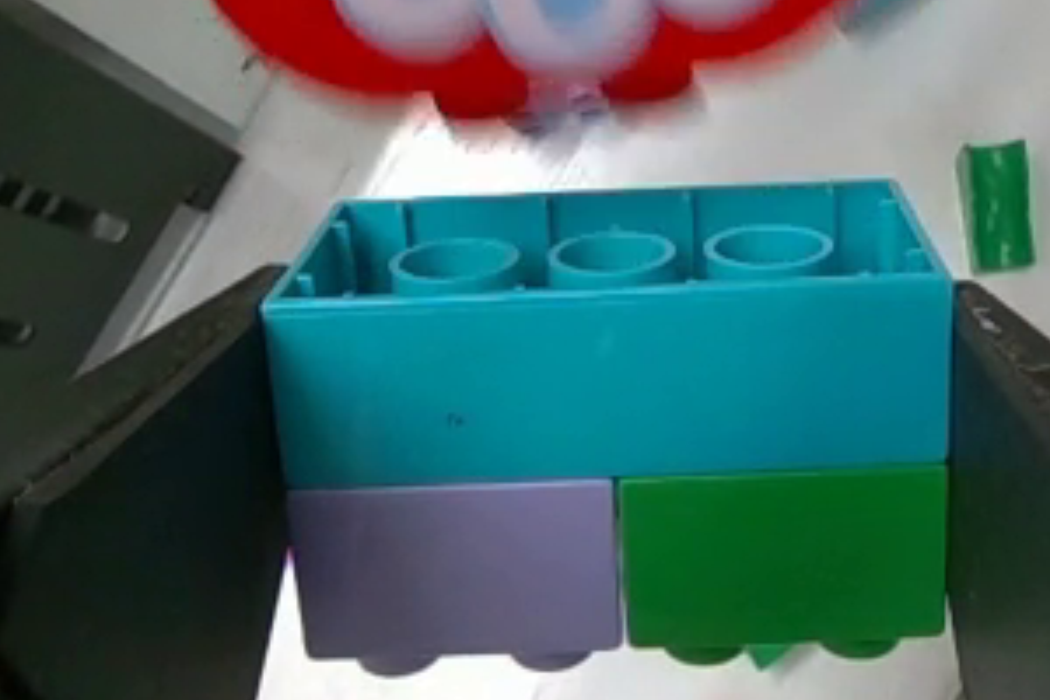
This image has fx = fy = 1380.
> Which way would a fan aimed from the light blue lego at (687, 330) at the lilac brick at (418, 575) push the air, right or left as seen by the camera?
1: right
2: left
2
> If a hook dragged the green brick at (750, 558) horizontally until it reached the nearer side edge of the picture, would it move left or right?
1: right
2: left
1
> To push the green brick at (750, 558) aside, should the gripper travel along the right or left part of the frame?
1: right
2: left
1
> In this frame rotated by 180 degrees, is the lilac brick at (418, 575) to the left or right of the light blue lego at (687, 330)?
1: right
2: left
1
